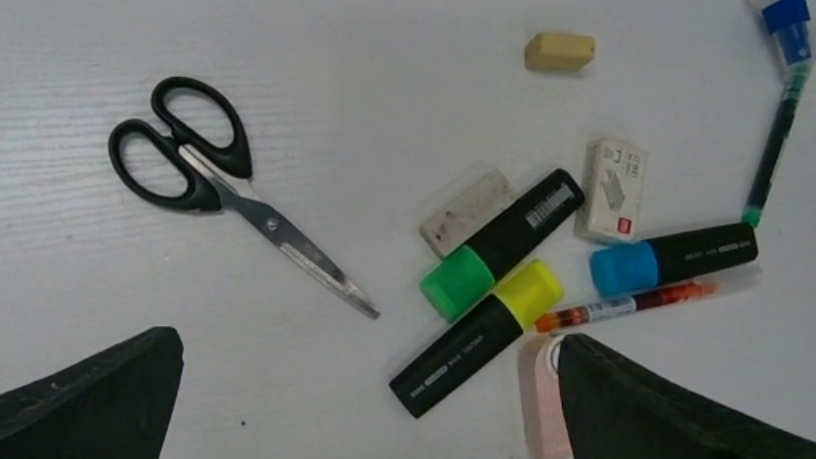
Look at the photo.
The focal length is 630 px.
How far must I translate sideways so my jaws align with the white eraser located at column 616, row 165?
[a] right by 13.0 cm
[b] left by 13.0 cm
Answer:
a
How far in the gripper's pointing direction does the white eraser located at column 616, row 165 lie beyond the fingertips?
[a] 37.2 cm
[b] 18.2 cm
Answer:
b
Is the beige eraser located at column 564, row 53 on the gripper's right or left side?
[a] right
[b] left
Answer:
a
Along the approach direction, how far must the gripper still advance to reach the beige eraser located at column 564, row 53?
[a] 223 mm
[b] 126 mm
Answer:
a
